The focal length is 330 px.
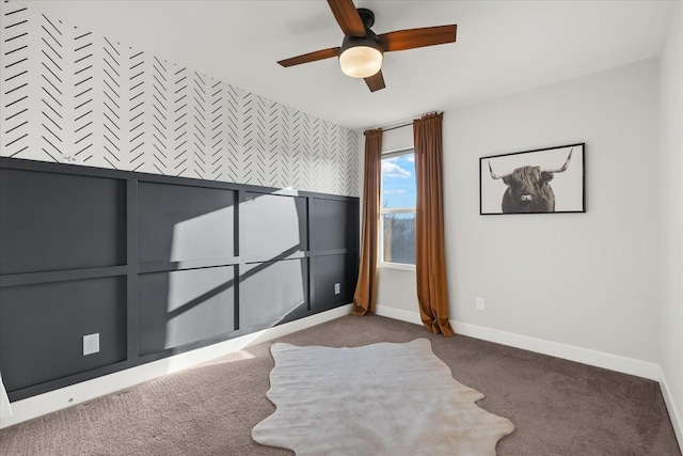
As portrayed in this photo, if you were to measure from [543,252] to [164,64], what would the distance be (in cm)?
360

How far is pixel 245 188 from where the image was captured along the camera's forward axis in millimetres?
3109

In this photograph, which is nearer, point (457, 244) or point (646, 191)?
point (646, 191)

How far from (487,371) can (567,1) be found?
256cm

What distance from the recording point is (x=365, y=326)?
12.3 ft

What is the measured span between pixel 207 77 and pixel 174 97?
14.7 inches

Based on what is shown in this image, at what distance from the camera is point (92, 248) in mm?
2225

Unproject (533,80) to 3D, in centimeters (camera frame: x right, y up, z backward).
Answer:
(168, 129, -285)

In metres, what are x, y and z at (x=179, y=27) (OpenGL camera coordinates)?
(-1.07, 1.32, -2.15)

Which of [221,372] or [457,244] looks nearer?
[221,372]

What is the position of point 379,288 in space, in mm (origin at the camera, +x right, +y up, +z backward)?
(493, -791, -4234)

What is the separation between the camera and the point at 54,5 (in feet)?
6.37

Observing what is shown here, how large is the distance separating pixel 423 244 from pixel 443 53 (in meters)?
1.92

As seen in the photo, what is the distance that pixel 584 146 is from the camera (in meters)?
2.73

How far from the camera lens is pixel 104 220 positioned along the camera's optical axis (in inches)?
89.7

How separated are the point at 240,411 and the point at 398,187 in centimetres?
296

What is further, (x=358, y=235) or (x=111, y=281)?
(x=358, y=235)

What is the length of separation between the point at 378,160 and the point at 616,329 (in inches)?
112

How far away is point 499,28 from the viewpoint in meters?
2.11

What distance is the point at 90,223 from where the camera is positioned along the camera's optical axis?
2.22 meters

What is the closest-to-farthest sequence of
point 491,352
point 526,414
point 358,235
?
1. point 526,414
2. point 491,352
3. point 358,235

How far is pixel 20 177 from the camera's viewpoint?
1.96 metres

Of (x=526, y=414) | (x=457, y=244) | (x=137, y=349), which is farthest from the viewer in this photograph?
(x=457, y=244)
